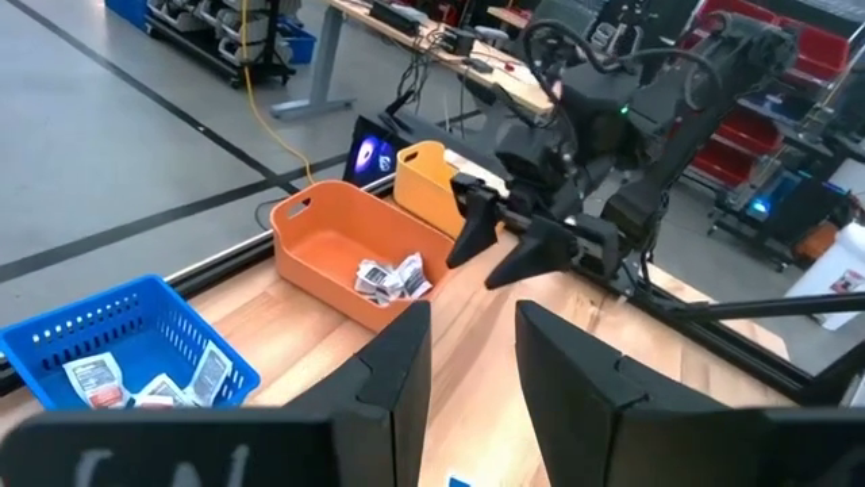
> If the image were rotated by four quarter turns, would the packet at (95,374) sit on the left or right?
Left
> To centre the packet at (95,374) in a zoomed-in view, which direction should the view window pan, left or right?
Left
